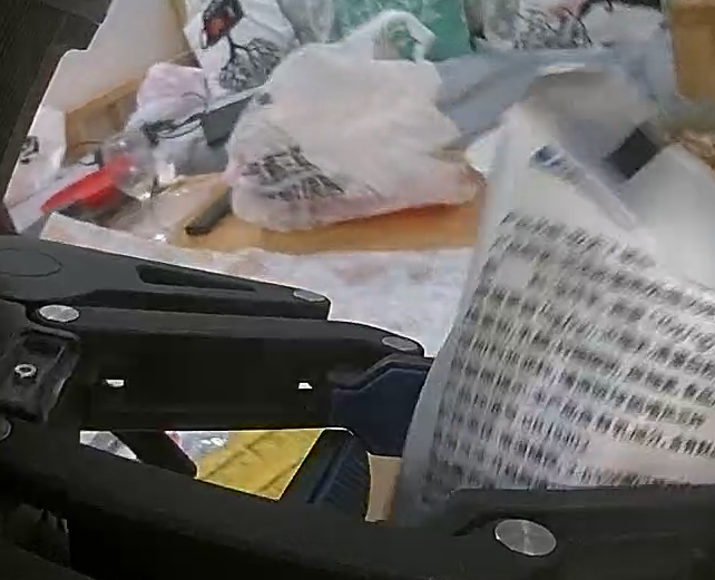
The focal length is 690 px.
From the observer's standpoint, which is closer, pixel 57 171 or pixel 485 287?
pixel 485 287

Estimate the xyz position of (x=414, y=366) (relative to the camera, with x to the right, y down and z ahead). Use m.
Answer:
(0.010, 0.013, 0.120)

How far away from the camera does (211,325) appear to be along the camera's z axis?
0.115 m

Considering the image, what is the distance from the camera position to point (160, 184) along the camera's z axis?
0.937 metres

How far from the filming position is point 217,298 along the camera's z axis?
0.127m

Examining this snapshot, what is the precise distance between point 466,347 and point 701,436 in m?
0.036

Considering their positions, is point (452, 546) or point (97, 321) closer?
point (452, 546)

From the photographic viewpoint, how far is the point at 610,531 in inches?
2.96

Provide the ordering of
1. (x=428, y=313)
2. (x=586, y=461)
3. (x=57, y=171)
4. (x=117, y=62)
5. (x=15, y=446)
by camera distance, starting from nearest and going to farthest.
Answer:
(x=15, y=446) → (x=586, y=461) → (x=428, y=313) → (x=57, y=171) → (x=117, y=62)

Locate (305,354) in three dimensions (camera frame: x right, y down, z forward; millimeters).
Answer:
(-9, 11, 120)

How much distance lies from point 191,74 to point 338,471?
2222mm

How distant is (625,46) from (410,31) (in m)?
1.001

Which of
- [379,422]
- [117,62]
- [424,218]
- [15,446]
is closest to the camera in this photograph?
[15,446]

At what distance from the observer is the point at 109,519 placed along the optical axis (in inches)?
2.35

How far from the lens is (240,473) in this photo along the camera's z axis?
35.6 cm

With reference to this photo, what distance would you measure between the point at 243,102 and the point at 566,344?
6.210 ft

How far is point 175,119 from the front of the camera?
6.653 feet

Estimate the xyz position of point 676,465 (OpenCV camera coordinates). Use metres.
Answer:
(0.042, 0.024, 0.083)

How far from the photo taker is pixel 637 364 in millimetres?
84

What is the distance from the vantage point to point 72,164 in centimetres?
193.1

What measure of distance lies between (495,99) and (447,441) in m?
1.324

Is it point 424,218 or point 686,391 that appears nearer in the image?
point 686,391

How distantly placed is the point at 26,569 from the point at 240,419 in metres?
0.072
